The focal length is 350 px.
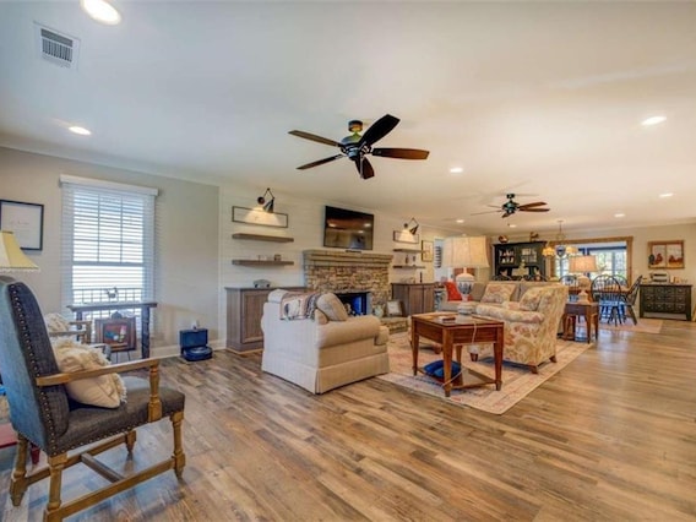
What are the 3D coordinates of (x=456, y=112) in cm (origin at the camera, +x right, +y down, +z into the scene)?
(92, -126, 293)

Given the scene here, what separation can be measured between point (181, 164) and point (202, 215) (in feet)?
2.74

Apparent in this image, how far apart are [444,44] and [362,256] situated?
16.5 ft

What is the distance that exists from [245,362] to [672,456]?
412 centimetres

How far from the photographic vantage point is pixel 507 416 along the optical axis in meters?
2.80

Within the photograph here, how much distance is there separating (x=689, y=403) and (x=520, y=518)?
2613 mm

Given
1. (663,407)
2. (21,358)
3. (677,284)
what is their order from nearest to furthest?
(21,358) → (663,407) → (677,284)

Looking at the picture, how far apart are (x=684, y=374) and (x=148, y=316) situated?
6.37 m

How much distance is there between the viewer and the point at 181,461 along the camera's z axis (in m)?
2.01

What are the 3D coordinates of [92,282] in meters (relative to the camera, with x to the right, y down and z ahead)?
(-3.09, 0.26, 4.26)

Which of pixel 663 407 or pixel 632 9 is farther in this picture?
pixel 663 407

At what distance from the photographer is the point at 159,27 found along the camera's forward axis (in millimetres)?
1965

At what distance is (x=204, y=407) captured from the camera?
303 cm

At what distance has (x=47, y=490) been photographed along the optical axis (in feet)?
6.35

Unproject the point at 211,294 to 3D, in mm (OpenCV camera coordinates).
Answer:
(-2022, 499, 5187)

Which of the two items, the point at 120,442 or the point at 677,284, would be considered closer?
the point at 120,442

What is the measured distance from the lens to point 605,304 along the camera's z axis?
7819 mm

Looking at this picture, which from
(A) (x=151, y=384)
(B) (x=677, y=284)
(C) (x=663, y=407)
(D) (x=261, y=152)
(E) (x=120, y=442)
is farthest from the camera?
(B) (x=677, y=284)

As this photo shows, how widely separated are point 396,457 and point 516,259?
1103 cm

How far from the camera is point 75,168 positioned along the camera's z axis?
4.11m

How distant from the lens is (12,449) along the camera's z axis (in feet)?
7.78

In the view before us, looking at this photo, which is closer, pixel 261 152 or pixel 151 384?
pixel 151 384

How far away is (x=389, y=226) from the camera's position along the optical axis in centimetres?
806
